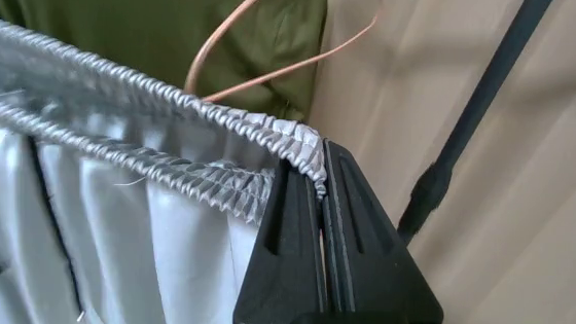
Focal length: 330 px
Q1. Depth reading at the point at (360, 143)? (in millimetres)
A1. 698

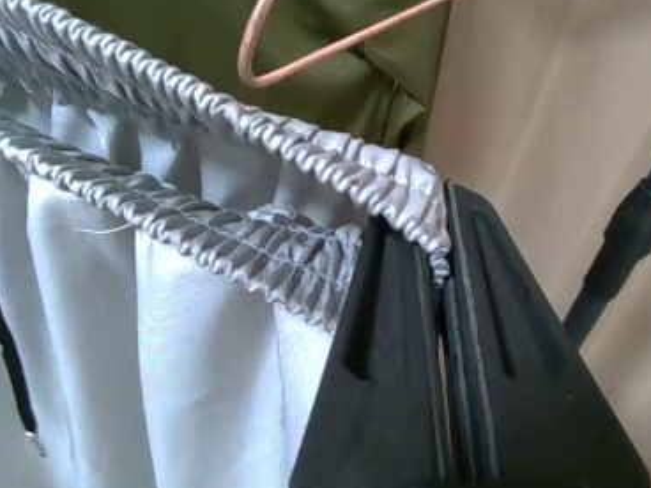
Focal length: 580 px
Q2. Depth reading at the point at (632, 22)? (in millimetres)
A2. 541

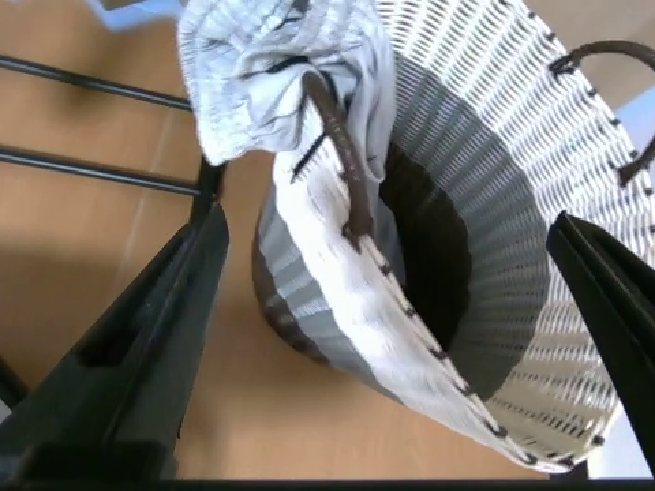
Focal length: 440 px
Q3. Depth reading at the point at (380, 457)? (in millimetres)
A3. 711

